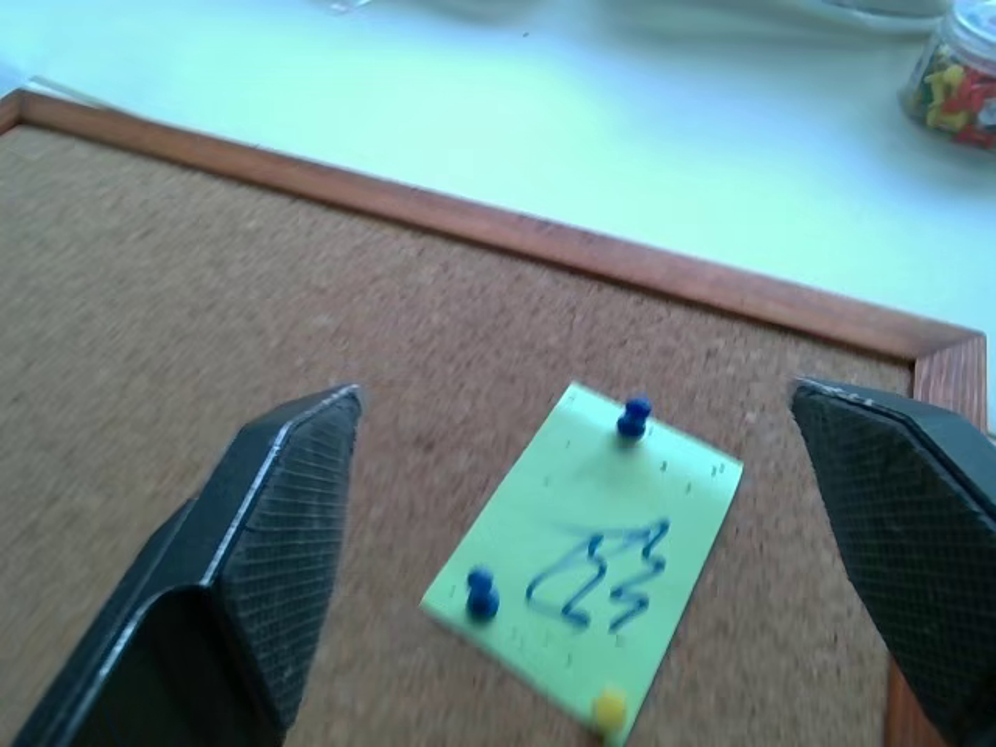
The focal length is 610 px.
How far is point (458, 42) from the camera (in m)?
0.29
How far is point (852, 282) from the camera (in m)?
0.20
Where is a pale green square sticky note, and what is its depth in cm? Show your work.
Pixel: (593, 536)
Endpoints: (520, 673), (684, 436)
Size in the image = sqrt((684 - 520)^2 + (673 - 436)^2) = 288 px
Real size ≈ 7.5 cm
Distance from the camera = focal length * real size / size in the image = 610 * 7.5 / 288 = 15.9 cm
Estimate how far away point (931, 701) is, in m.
0.07
